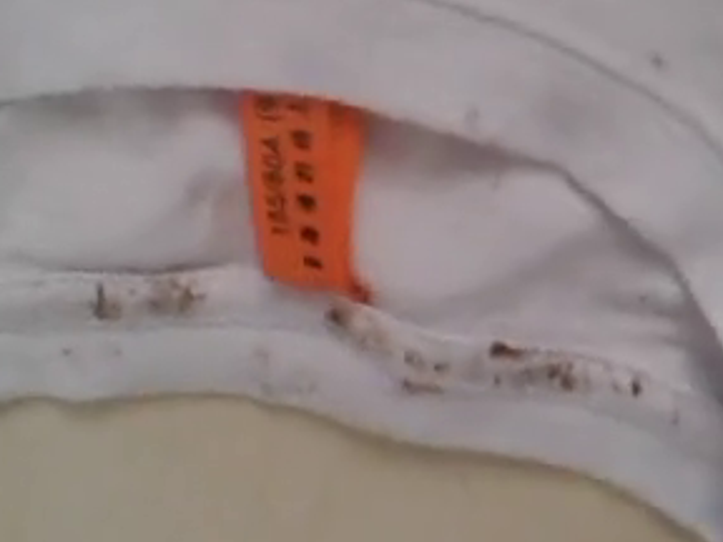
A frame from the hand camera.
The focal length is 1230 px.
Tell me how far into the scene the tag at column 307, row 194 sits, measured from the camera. The tag at column 307, row 194 sits about 18.6 cm away.
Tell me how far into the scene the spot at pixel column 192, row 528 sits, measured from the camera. The spot at pixel column 192, row 528 sits about 24.1 cm away.
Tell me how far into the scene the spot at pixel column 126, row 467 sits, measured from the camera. The spot at pixel column 126, row 467 sits about 23.6 cm away.
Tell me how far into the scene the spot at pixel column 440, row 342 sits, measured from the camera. The spot at pixel column 440, row 342 sits about 19.8 cm away.
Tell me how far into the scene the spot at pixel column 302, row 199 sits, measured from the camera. The spot at pixel column 302, row 199 sits about 18.8 cm away.
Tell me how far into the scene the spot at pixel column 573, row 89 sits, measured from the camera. The spot at pixel column 573, row 89 sits about 18.1 cm away.
